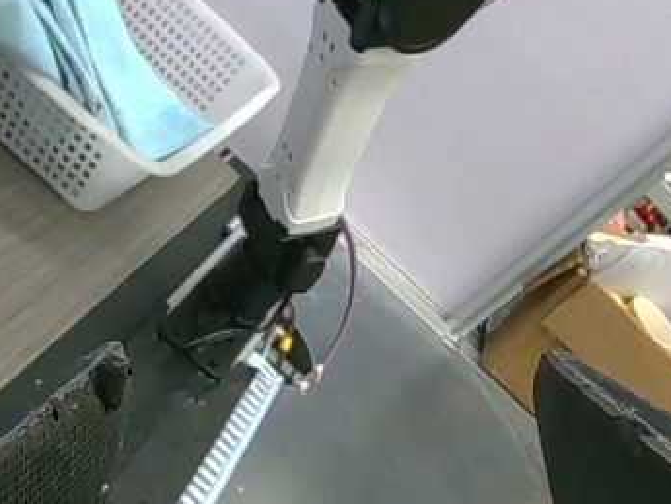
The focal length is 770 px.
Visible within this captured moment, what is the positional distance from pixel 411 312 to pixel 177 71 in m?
0.41

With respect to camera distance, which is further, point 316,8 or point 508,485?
point 508,485

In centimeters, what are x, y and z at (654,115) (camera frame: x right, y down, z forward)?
(35.8, -15.2, 84.4)

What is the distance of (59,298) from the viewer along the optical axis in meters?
0.59

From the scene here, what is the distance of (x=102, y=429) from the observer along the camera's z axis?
12.3 cm

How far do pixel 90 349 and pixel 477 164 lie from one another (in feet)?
1.71

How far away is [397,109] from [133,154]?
407 mm

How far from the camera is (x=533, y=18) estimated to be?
2.742ft

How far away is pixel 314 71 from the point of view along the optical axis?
51.1cm

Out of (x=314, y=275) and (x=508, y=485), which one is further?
(x=508, y=485)

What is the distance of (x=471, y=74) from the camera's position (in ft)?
2.88

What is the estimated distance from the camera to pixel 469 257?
0.97 m

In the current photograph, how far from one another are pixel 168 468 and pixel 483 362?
1.763ft

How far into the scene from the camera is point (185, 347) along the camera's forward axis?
63.3cm

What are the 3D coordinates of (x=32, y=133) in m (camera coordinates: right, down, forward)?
(-0.247, -0.097, 0.627)

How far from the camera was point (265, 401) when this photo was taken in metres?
0.67

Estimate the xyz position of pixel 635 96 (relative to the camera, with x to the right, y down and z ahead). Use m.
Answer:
(0.334, -0.173, 0.841)

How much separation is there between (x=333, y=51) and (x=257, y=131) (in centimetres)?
50.5

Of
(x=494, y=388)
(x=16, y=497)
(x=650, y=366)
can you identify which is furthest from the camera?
(x=494, y=388)

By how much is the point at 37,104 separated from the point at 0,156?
77mm

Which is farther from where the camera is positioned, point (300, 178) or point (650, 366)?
point (650, 366)

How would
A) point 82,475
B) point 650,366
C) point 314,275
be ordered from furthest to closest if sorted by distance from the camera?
point 650,366
point 314,275
point 82,475

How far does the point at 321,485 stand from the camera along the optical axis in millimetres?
650
